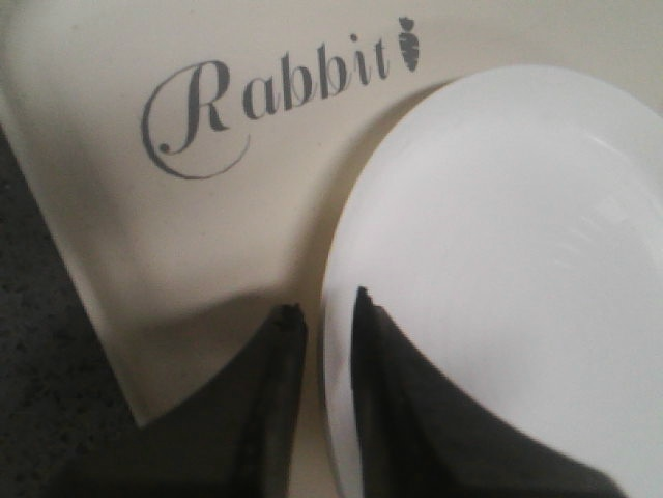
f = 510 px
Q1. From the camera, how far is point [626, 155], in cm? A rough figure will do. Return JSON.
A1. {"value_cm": 20}

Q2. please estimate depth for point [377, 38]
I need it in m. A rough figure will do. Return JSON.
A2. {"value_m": 0.17}

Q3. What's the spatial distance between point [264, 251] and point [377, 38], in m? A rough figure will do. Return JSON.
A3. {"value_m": 0.09}

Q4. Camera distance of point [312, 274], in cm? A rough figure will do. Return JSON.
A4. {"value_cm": 14}

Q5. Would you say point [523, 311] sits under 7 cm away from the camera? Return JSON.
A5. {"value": false}

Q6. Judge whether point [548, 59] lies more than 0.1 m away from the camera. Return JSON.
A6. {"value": true}

